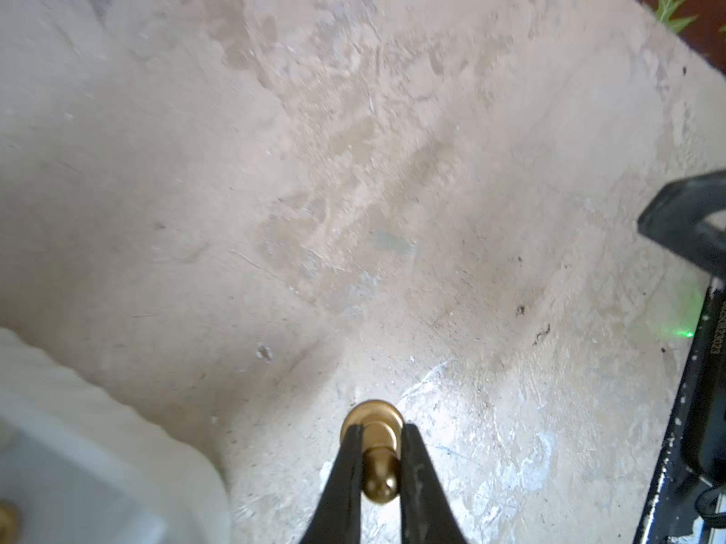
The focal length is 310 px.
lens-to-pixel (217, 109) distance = 19.6 centimeters
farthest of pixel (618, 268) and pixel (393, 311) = pixel (618, 268)
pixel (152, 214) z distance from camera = 17.9 centimeters
